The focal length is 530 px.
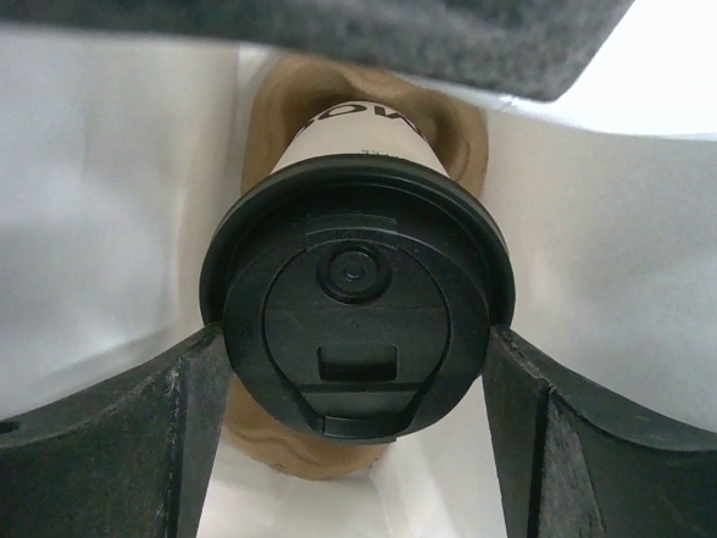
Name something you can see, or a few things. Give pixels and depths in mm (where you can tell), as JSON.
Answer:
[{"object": "black lid", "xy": [355, 299], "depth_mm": 132}, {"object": "brown pulp carrier", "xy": [287, 442]}]

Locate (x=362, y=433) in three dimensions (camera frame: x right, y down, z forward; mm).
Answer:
(1, 48, 153)

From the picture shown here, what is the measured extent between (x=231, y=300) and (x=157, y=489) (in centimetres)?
4.7

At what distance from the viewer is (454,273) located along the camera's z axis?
0.414ft

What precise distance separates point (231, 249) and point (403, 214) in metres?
0.044

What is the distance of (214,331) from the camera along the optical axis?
13.5 centimetres

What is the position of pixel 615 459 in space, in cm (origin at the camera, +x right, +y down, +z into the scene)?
(3.3, 2.4, 6.6)

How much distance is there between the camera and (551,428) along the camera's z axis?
8.9 cm

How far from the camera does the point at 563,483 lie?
0.084 m

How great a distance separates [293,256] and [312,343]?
0.092 feet

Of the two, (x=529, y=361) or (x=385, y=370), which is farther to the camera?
(x=385, y=370)

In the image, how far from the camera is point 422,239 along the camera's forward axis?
122 mm

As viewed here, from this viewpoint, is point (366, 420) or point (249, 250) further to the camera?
point (366, 420)

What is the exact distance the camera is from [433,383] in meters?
0.146

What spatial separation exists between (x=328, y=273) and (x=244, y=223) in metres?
0.024

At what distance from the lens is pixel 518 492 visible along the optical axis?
10.9cm

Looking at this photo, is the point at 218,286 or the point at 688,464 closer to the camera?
the point at 688,464

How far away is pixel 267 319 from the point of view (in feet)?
0.444
